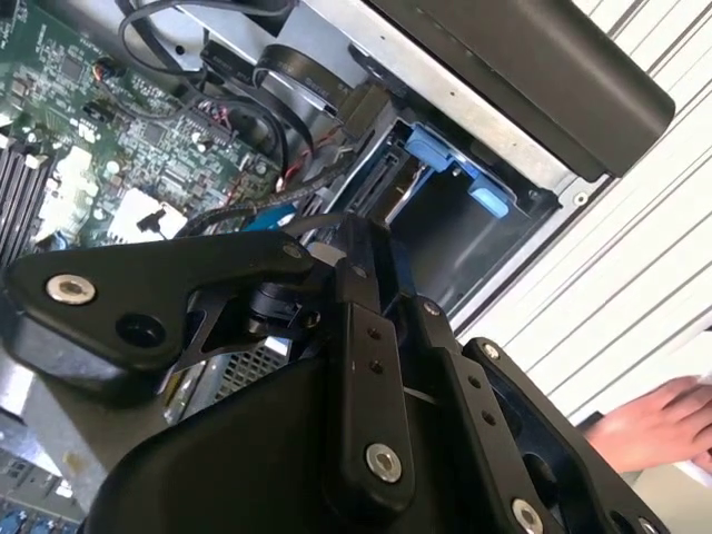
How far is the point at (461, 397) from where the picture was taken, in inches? Looks like 3.4 in.
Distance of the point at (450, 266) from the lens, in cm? It's roughly 21.4 cm from the lens.
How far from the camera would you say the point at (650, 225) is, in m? It's about 0.324 m away.
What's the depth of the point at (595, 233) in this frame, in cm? Somewhere near 33.0 cm.
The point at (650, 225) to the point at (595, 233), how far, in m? roughly 0.038 m
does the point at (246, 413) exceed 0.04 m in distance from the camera Yes.
